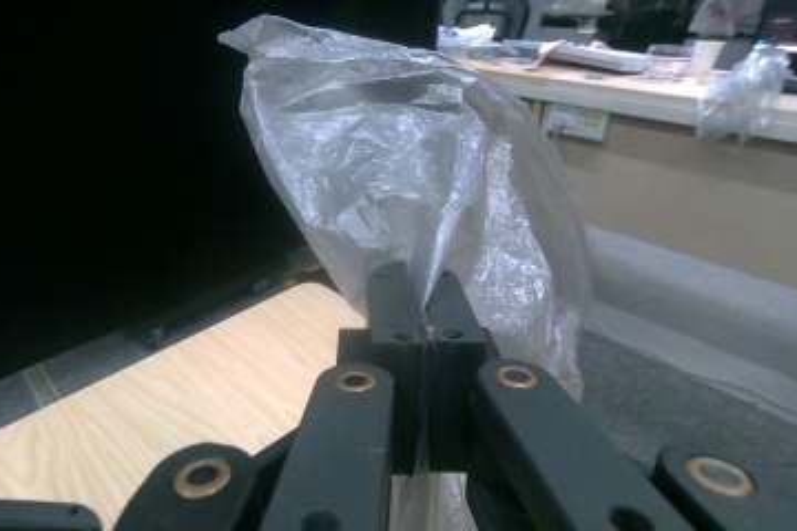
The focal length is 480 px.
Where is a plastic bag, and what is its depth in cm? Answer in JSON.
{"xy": [740, 100], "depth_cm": 109.4}
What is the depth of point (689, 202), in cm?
129.5
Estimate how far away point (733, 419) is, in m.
1.25
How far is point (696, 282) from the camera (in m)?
1.83
